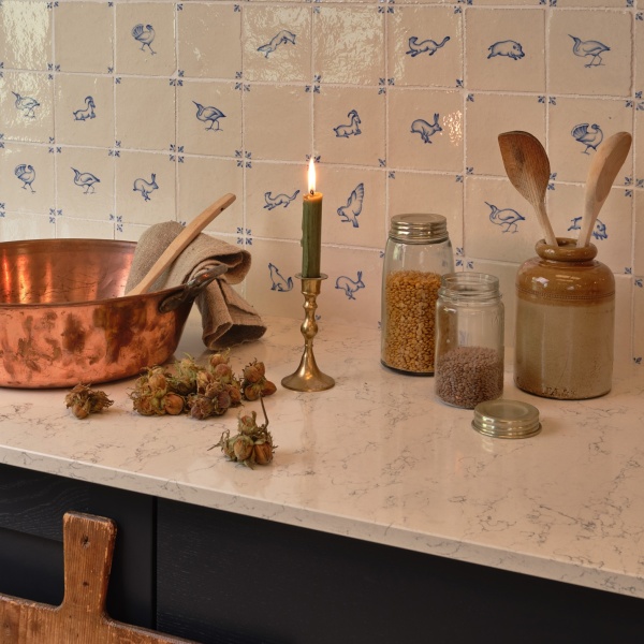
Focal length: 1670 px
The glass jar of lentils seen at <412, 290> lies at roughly 2.2 m from the camera.
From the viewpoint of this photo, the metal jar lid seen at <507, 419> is 2.0 m away.
